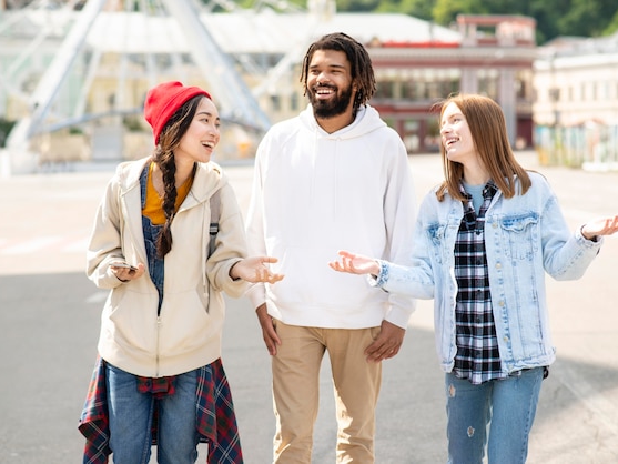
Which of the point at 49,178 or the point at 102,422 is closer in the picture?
the point at 102,422

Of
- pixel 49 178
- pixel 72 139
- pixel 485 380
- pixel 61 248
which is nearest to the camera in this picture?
pixel 485 380

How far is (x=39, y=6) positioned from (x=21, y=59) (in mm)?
3398

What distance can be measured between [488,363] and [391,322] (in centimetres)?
51

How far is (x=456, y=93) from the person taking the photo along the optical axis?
4.20 m

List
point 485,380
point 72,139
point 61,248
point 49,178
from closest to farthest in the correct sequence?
point 485,380
point 61,248
point 49,178
point 72,139

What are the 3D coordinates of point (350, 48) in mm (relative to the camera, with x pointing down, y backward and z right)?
(-699, -4296, 156)

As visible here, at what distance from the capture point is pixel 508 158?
4033 millimetres

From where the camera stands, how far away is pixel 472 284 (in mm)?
3976

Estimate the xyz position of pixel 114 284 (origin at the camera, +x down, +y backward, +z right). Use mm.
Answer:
(186, -3998, -686)

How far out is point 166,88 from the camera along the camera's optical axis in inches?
163

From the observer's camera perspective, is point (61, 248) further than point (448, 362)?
Yes

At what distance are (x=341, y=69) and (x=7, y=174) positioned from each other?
47.9m

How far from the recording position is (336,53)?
4273mm

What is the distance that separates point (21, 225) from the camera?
20.7m

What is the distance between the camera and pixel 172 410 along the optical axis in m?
4.03

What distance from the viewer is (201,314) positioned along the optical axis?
13.3 feet

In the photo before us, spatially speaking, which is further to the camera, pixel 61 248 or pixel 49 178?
pixel 49 178

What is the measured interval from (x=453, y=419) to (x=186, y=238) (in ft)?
3.77

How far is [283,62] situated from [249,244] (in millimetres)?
59955

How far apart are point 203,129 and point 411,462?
2239 millimetres

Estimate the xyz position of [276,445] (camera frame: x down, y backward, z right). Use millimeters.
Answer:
(824, -4361, -124)

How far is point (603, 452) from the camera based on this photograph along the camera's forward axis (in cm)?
553
